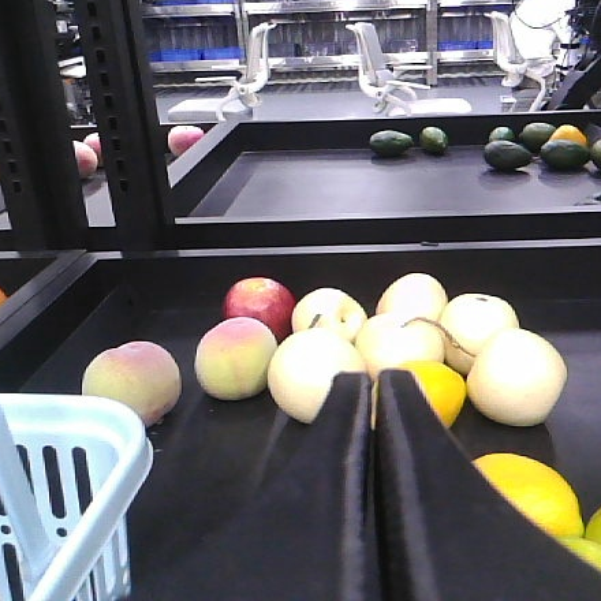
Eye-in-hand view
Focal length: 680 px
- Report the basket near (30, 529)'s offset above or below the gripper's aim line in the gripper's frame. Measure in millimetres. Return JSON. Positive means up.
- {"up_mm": -118}
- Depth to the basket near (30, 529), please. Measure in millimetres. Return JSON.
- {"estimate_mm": 257}
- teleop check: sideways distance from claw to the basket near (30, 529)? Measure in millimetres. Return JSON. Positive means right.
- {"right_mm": -126}
